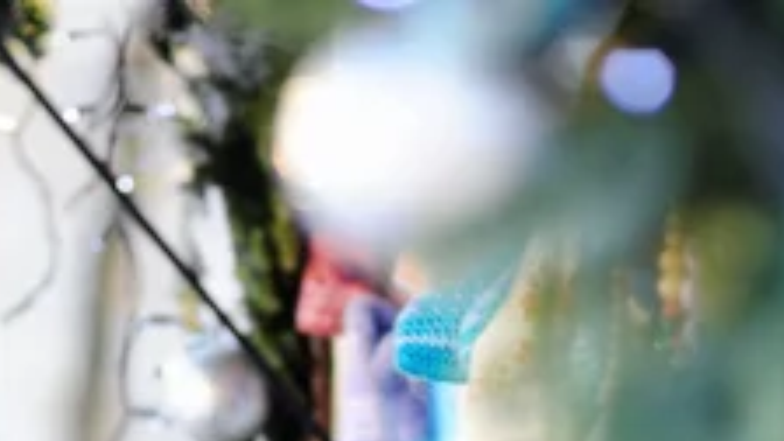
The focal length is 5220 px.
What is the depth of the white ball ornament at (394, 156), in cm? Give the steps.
Edges: (272, 135), (545, 135)
True size ≈ 9.7 cm
Size in the image = 545 − 272 = 273 px
Depth = focal length × true size / size in the image = 5220 × 9.7 / 273 = 185.5 cm
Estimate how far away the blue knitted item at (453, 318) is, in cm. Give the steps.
Edges: (509, 265), (453, 384)
True size ≈ 12.6 cm
Size in the image = √((509 − 453)² + (384 − 265)²) = 132 px
Depth = focal length × true size / size in the image = 5220 × 12.6 / 132 = 498.3 cm
